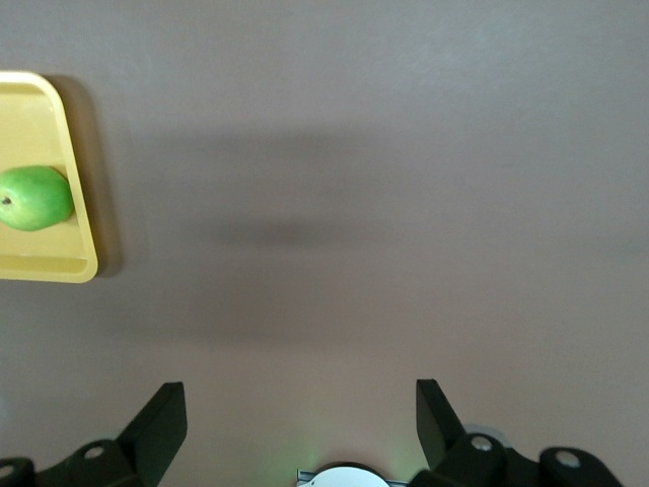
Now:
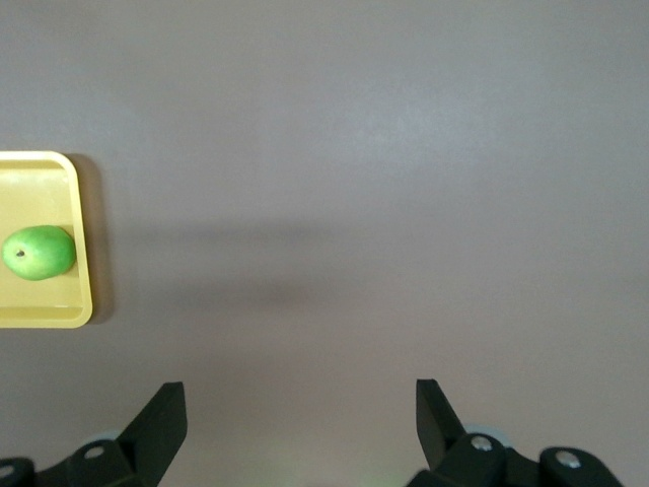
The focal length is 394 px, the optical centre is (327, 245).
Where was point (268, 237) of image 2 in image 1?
[296, 185]
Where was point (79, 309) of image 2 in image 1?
[84, 262]
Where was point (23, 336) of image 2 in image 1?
[31, 285]
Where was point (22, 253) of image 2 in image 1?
[9, 200]
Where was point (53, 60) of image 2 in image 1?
out of view
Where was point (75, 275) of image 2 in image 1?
[75, 224]
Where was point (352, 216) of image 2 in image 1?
[402, 161]
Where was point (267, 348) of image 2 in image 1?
[294, 311]
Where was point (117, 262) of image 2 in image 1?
[121, 209]
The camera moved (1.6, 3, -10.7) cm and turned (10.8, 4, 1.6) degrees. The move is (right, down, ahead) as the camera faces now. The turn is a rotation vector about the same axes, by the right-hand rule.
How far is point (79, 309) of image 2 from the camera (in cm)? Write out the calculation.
Match in image 1: (84, 262)
Lens distortion: small
Corrected for the turn = (84, 262) rotated by (-10.8, -4, -1.6) degrees = (38, 348)
Parallax in x = 38 - 79 = -41 px
Pixels from centre = 38 - 327 = -289 px
Depth = (focal length × move right - pixels from centre × move ahead) / parallax = (394 × 1.6 - (-289) × (-10.7)) / (-41) = (630.4 - 3092.3) / (-41) = -2461.9 / (-41) = 60.0 cm
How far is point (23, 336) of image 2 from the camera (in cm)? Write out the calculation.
Match in image 1: (31, 285)
Lens distortion: small
Corrected for the turn = (31, 285) rotated by (-10.8, -4, -1.6) degrees = (-26, 377)
Parallax in x = -26 - 23 = -49 px
Pixels from centre = -26 - 327 = -353 px
Depth = (focal length × move right - pixels from centre × move ahead) / parallax = (394 × 1.6 - (-353) × (-10.7)) / (-49) = (630.4 - 3777.1) / (-49) = -3146.7 / (-49) = 64.2 cm
